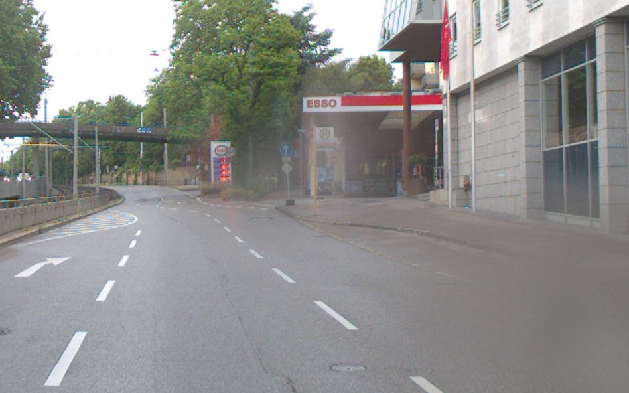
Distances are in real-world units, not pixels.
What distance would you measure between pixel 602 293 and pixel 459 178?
28505 millimetres

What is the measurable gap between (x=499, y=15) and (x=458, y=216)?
6907 mm

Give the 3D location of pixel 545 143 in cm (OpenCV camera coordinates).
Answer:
(732, -162, 3486)

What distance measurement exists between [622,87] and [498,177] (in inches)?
433

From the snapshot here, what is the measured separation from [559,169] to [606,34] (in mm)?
7094

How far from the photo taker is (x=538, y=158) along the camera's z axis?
34871 millimetres

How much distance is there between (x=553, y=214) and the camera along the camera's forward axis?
34209 mm

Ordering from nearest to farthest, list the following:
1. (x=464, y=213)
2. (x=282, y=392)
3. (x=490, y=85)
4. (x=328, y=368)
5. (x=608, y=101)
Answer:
1. (x=282, y=392)
2. (x=328, y=368)
3. (x=608, y=101)
4. (x=464, y=213)
5. (x=490, y=85)

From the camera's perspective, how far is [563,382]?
29.1ft

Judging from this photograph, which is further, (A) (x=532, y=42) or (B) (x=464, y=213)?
(B) (x=464, y=213)

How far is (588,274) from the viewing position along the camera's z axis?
19220mm

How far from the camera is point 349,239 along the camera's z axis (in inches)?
1209

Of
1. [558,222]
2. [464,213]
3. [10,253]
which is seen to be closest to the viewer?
[10,253]

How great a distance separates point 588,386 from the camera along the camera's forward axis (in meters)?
8.79

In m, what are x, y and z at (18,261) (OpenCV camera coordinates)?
(-5.85, 1.23, 20.80)

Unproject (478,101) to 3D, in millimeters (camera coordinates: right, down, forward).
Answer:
(6236, -3473, 41817)

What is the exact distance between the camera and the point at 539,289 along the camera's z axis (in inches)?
661

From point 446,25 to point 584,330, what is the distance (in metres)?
30.2

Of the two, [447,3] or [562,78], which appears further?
[447,3]

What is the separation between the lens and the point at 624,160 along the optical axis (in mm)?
27973

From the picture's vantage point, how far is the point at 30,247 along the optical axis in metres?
25.3

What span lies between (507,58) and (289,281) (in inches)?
816
